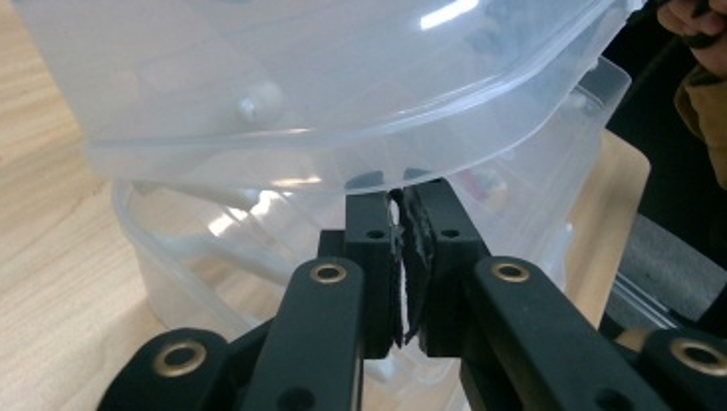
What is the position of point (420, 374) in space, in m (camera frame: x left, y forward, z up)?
(-0.038, 0.287, -0.113)

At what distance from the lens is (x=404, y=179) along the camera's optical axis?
0.101 m

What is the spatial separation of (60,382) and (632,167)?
1.948 feet

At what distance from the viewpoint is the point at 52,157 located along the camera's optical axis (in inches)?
12.26

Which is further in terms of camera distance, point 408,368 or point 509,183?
point 509,183

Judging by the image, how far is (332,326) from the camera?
6.2 centimetres

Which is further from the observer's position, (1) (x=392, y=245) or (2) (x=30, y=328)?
(2) (x=30, y=328)

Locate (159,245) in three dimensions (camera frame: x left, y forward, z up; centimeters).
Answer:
(9.2, 19.3, -1.8)

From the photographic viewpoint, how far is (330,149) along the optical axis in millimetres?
98

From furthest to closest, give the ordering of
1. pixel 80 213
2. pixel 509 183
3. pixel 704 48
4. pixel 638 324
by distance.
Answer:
pixel 638 324 → pixel 509 183 → pixel 704 48 → pixel 80 213

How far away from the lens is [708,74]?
13.90 inches

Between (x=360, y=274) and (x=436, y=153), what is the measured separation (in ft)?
0.123

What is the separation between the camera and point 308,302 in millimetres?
67

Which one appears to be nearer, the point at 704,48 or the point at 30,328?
the point at 30,328

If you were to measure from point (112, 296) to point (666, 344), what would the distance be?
288mm

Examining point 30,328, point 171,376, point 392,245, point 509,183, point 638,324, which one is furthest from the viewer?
point 638,324

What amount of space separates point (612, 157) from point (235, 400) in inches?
22.51

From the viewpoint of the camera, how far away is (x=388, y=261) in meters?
0.084

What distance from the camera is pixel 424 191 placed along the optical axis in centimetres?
10.1

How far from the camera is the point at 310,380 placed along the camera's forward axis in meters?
0.053

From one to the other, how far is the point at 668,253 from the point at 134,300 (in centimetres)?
171.3

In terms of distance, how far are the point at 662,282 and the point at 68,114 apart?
1.622m

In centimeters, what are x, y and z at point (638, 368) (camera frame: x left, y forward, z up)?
(-3.9, 6.1, -2.3)
